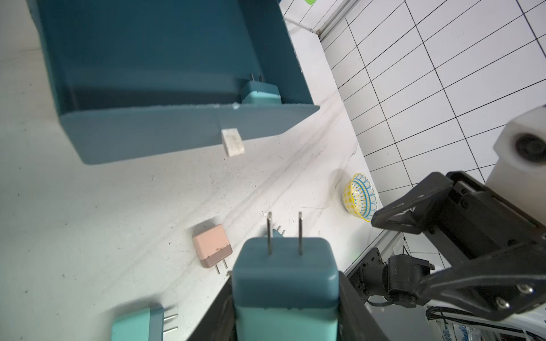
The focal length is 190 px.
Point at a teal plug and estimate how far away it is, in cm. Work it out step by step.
Position in the image: (285, 284)
Opposite edges: (231, 276), (338, 276)
Span in the image = 338 - 231 = 107 px
Real span ~ 3.9 cm
Depth = focal length * real span / span in the image = 190 * 3.9 / 107 = 6.9 cm
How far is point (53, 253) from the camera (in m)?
0.199
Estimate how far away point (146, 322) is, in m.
0.212
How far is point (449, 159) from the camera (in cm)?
55.8
